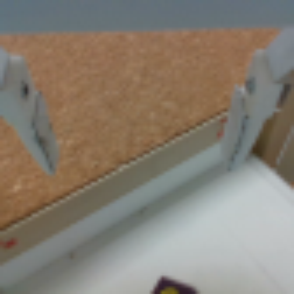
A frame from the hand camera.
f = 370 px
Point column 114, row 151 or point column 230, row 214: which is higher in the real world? point column 114, row 151
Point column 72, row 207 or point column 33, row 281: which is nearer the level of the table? point column 33, row 281
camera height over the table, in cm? 31.6
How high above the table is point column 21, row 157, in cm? 9.8
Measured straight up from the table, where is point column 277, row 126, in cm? 4.1
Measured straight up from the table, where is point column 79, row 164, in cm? 9.8
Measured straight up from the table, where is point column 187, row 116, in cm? 9.6
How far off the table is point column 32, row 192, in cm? 9.8
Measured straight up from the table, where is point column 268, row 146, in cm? 1.7
